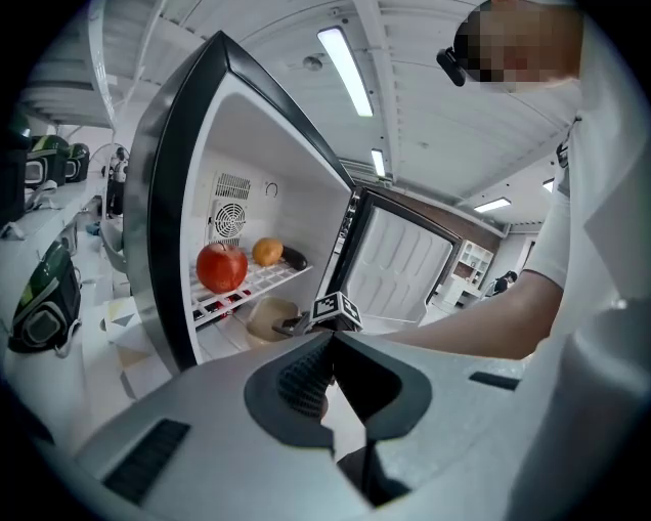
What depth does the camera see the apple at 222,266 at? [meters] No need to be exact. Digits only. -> 0.20
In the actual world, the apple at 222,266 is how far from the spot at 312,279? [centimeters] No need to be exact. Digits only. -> 30
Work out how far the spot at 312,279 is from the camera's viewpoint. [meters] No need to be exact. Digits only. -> 0.47
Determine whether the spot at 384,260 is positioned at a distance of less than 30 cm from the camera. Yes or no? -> no
